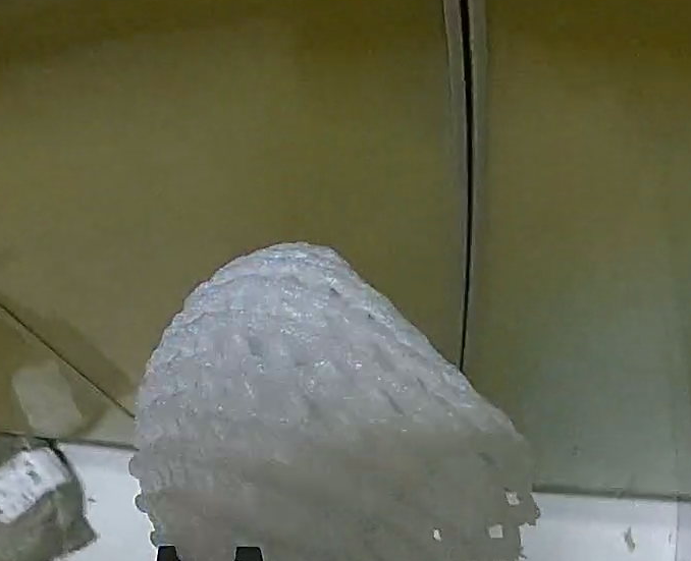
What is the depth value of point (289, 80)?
18.7cm
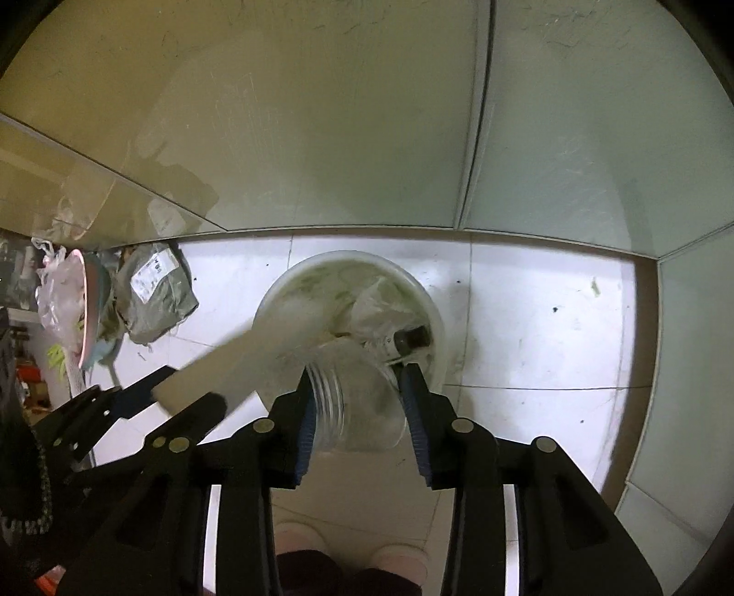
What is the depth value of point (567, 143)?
10.2cm
